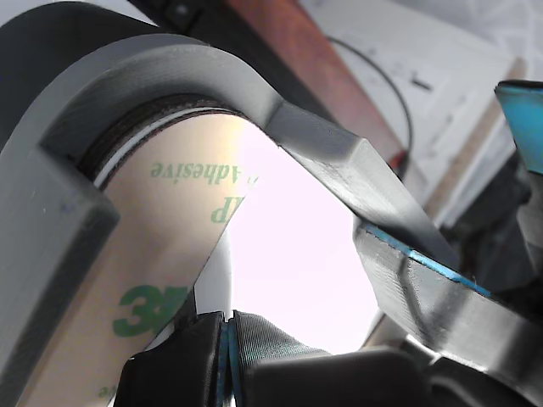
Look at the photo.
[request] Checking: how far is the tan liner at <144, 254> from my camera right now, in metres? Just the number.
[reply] 0.103
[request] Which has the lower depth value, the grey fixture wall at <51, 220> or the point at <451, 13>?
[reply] grey fixture wall at <51, 220>
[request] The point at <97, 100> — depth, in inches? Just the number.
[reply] 3.5
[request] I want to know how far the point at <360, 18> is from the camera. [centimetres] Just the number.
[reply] 200.7
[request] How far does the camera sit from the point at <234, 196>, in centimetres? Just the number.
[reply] 11.3
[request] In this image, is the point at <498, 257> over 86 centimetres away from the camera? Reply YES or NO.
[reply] YES
